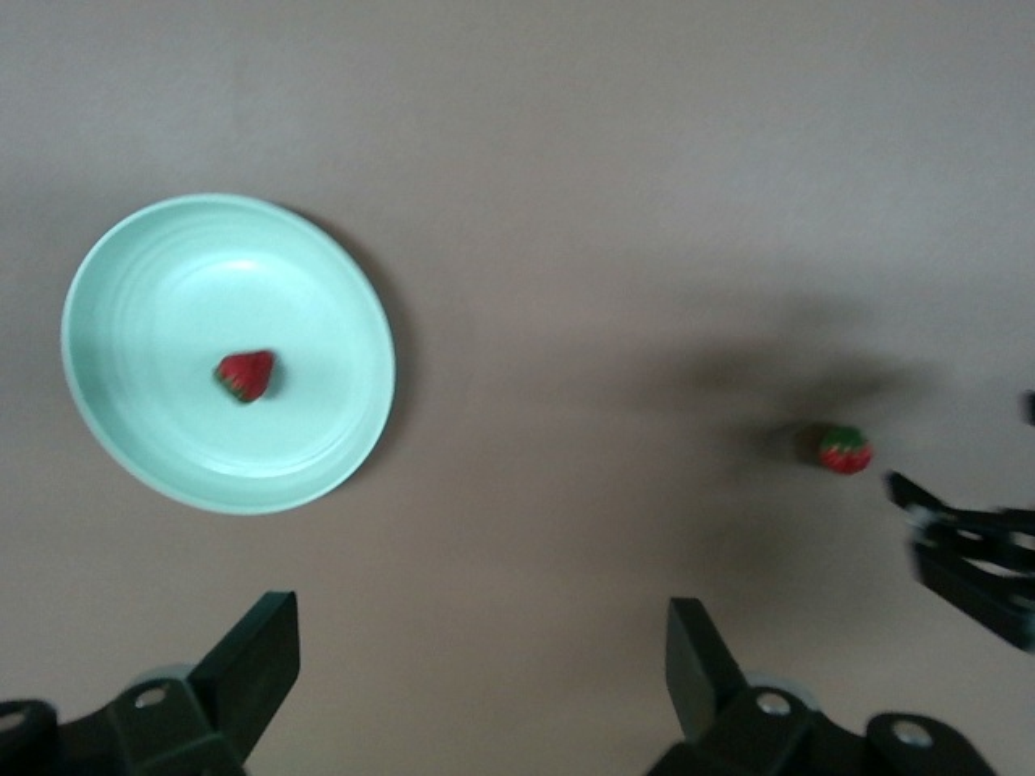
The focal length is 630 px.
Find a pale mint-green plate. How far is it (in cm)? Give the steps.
Pixel: (199, 278)
Endpoints: (108, 232), (350, 475)
Apparent size = sqrt((350 - 108)^2 + (475 - 232)^2) = 343 px
Physical size: about 19.9 cm
Distance from the camera = focal length * physical size / apparent size = 630 * 19.9 / 343 = 36.6 cm
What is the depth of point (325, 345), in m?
0.400
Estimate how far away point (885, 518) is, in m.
0.452
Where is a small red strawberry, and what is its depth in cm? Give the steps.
Pixel: (243, 372)
Endpoints: (228, 390), (267, 351)
Apparent size = sqrt((267 - 228)^2 + (390 - 351)^2) = 55 px
Physical size: about 3.4 cm
Distance from the camera = focal length * physical size / apparent size = 630 * 3.4 / 55 = 38.9 cm
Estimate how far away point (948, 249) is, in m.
0.398
